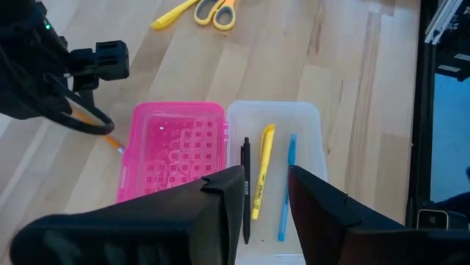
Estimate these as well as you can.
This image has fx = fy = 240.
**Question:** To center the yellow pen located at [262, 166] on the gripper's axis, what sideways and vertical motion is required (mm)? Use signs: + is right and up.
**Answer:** (25, -101)

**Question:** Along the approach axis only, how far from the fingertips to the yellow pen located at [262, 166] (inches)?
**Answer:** 8.1

